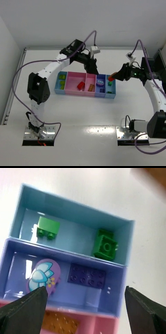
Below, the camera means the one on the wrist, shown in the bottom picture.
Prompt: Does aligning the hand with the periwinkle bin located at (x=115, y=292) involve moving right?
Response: Yes

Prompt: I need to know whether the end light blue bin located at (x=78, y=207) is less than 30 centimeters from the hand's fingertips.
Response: Yes

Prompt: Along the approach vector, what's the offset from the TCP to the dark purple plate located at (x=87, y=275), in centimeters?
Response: 10.4

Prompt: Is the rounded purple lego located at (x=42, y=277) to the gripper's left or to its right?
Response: left

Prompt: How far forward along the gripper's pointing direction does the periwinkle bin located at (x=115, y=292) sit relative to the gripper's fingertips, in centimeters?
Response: 6.1

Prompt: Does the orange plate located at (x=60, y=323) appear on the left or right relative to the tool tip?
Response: left

